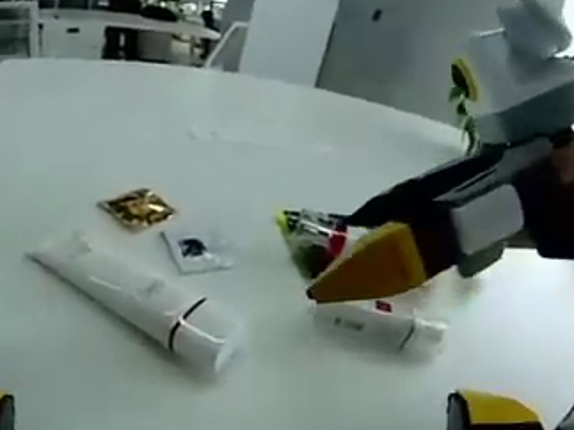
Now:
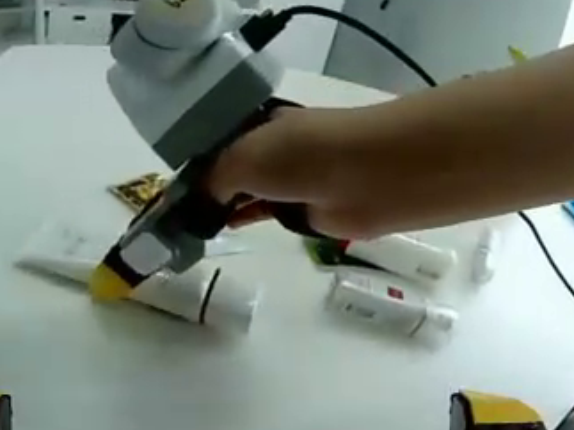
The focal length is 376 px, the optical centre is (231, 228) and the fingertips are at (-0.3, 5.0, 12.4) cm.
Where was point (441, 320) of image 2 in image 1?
[430, 332]
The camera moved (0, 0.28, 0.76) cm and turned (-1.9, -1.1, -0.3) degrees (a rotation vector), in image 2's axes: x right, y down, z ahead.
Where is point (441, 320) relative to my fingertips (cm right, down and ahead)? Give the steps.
Match in image 1: (430, 332)
Lens distortion: too large to triangulate
Depth ≈ 27.8 cm
Right of the camera ≈ 18.0 cm
Down from the camera ≈ 7.9 cm
From the fingertips = (right, down, depth) - fingertips = (18.0, 7.9, 27.8) - (-0.3, 5.0, 12.4) = (18.3, 2.9, 15.4) cm
Is that point where the fingertips would close? no
